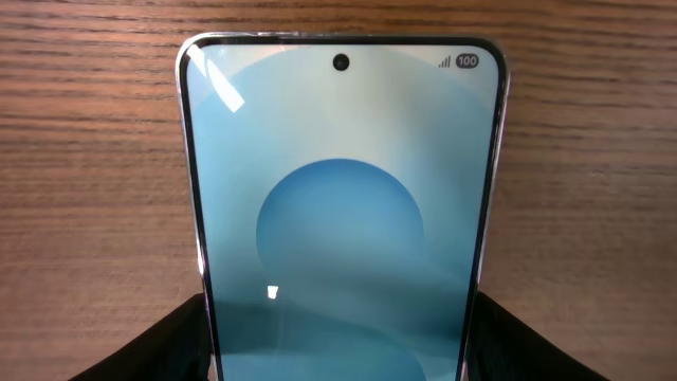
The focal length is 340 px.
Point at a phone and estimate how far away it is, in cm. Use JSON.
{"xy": [342, 125], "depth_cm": 7.8}
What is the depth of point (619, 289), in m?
0.108
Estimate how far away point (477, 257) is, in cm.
8.9
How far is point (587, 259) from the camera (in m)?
0.104
